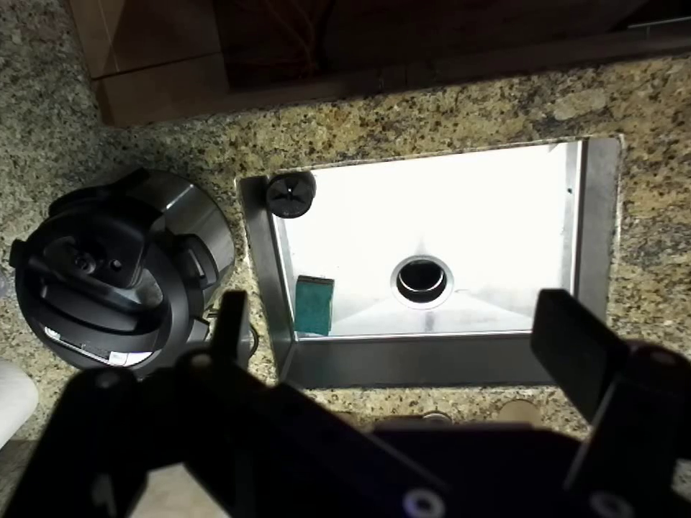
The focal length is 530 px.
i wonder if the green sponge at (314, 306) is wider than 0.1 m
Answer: no
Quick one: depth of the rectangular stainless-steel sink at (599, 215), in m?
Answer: 0.785 m
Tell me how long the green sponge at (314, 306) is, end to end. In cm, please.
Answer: 11.3 cm
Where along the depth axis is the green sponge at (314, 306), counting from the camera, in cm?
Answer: 102.2 cm
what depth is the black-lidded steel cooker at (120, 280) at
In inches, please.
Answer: 23.5 in
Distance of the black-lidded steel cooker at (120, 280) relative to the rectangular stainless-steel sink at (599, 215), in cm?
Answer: 68.3 cm
